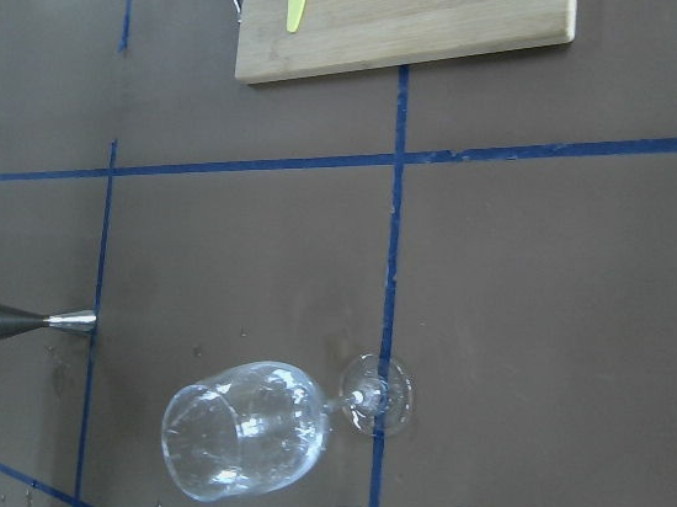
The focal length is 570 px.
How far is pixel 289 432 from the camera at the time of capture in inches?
13.15

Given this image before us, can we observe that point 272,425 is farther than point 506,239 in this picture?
No

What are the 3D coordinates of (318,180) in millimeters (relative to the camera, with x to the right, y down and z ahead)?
(-19, -69, 534)

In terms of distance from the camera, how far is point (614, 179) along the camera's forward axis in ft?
1.283

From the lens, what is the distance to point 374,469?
18.84 inches

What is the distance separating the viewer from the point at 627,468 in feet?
1.233

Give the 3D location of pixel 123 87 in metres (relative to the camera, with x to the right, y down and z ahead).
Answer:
(-0.266, -0.205, 0.709)

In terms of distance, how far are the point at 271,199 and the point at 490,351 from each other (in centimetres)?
25.8

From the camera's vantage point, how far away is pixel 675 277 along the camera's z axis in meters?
0.367

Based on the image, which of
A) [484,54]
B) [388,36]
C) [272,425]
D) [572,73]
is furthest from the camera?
[388,36]

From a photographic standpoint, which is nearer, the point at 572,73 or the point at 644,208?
the point at 644,208

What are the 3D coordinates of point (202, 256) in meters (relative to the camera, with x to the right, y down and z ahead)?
(-0.144, 0.003, 0.610)

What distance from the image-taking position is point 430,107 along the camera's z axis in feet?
1.558

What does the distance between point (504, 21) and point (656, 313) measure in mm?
240

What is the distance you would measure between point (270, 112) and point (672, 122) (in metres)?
0.360

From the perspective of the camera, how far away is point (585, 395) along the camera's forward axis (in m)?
0.393

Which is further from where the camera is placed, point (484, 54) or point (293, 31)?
point (293, 31)

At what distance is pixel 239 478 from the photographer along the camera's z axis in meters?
0.315

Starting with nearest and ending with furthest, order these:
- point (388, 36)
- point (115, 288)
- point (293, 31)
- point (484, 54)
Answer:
point (484, 54) < point (388, 36) < point (293, 31) < point (115, 288)

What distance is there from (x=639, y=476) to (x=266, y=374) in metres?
0.253

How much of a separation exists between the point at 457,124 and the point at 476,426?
23.9cm

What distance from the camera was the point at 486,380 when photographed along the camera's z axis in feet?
1.419

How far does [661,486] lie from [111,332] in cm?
57.5
